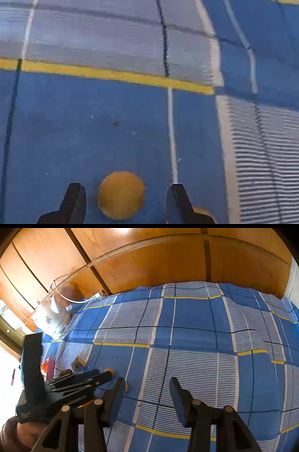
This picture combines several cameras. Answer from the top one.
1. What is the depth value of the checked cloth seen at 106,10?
The depth is 18.9 centimetres.
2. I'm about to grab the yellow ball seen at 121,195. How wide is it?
I'd put it at 2.3 centimetres.
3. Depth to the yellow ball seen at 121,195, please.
The camera is 12.7 centimetres from the yellow ball seen at 121,195.
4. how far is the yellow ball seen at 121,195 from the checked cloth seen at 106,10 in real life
13.2 centimetres or so.
